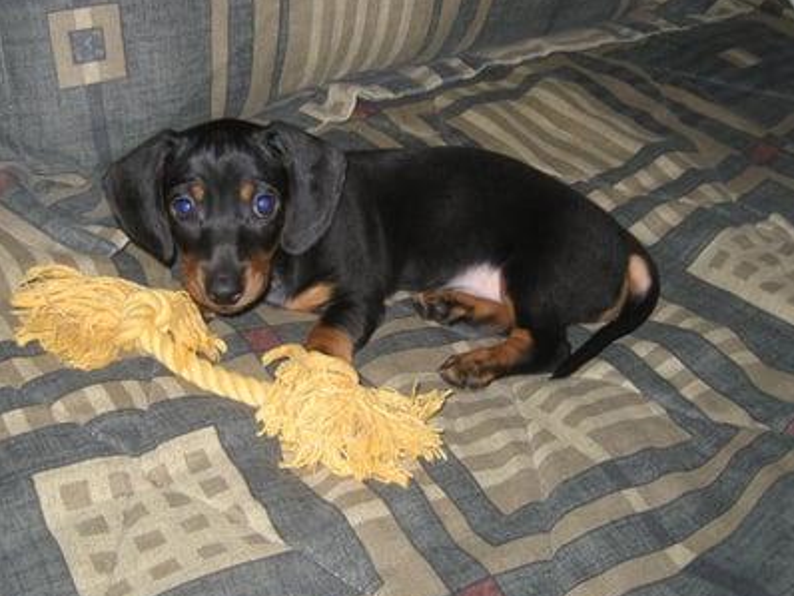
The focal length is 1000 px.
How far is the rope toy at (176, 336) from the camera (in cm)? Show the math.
Opposite edges: (11, 295), (442, 457)
Actual size ≈ 21.7 cm
Apparent size = √((442 − 11)² + (457 − 295)²) = 460 px
Depth = focal length × actual size ÷ apparent size = 1000 × 21.7 ÷ 460 = 47.2 cm
